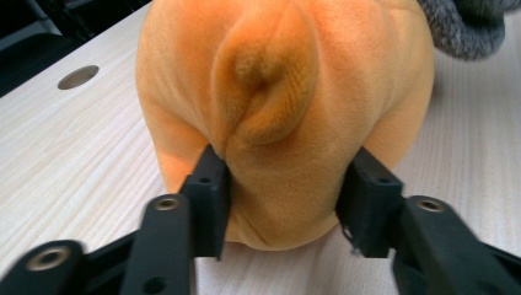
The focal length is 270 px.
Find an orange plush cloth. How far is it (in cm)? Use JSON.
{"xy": [288, 81], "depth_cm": 6.2}
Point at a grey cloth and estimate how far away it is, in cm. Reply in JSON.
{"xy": [466, 21], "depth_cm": 13.7}
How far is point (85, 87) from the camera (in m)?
0.29
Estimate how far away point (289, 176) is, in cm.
7.6
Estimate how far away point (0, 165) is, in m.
0.23
